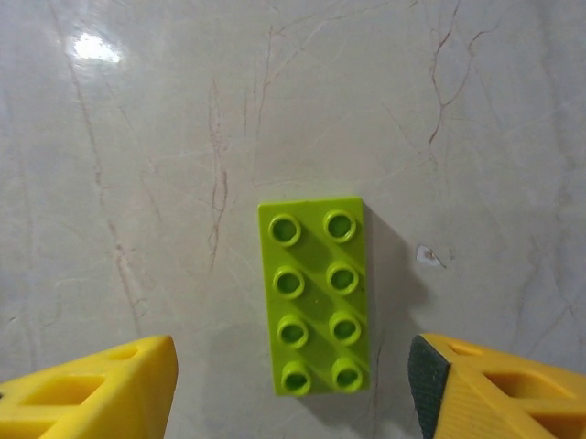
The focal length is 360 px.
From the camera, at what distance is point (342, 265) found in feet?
0.34

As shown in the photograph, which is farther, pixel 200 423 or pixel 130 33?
pixel 200 423

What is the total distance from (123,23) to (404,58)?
86 millimetres

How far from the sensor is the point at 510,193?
4.58 inches

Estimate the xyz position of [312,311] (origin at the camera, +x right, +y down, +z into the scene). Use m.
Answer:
(0.007, 0.028, 0.111)

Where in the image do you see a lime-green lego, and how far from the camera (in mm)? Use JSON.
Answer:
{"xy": [316, 296], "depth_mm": 110}

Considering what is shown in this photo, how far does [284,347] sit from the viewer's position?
11.2 centimetres

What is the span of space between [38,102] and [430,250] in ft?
0.44

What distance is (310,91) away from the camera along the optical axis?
4.38 inches

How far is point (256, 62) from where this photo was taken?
0.11 m

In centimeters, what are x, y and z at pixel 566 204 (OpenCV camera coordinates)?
(9.1, -0.5, 11.7)

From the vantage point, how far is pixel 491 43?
0.358 feet

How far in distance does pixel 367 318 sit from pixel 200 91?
88 millimetres

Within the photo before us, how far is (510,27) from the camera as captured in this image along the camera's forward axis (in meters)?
0.11

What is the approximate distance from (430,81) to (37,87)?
0.400 ft

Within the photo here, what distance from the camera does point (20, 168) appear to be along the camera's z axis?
0.11m
